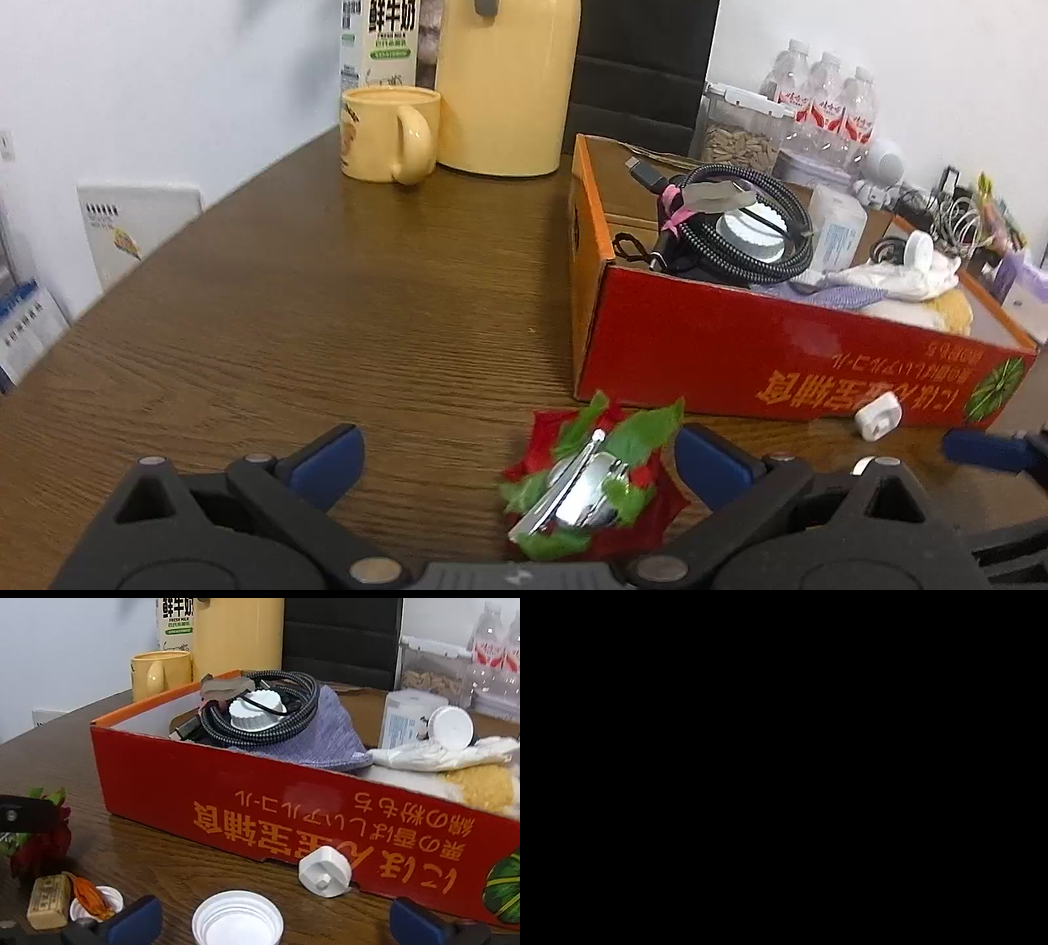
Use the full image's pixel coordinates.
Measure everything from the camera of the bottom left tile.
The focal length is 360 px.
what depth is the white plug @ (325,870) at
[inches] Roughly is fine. 7 inches.
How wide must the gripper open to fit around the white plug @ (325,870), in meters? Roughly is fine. 0.03 meters.
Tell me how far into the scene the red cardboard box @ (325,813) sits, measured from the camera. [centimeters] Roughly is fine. 18 centimeters.
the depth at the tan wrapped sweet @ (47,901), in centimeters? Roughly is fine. 16 centimeters.
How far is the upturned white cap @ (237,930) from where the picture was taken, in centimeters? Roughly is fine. 15 centimeters.
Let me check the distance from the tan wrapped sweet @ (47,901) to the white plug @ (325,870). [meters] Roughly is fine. 0.15 meters.
